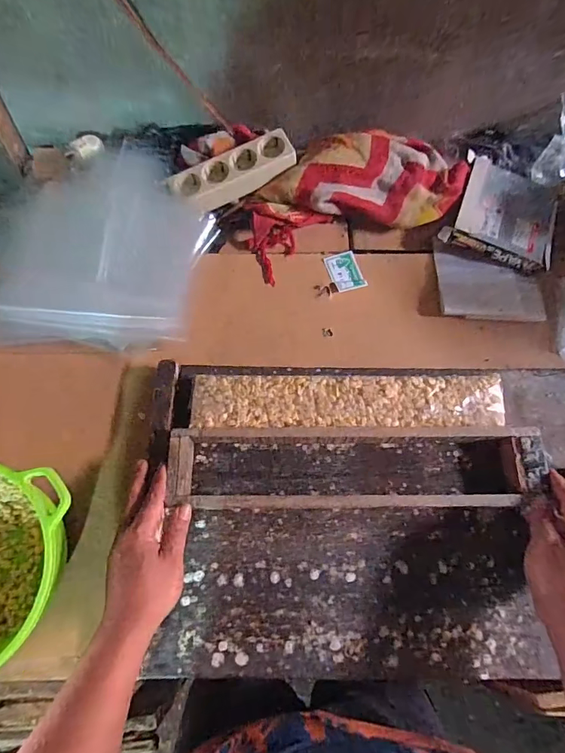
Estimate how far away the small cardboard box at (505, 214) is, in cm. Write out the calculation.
Endpoints: (462, 198), (552, 242)
Real size ~ 14.8 cm
Size in the image = sqrt((552 - 462)**2 + (242 - 198)**2) = 100 px
Focal length ~ 420 px
Depth = focal length * real size / size in the image = 420 * 14.8 / 100 = 62.2 cm
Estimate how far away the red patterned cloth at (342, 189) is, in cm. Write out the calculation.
Endpoints: (245, 245), (464, 160)
Real size ~ 34.4 cm
Size in the image = sqrt((464 - 245)**2 + (245 - 160)**2) = 235 px
Depth = focal length * real size / size in the image = 420 * 34.4 / 235 = 61.5 cm
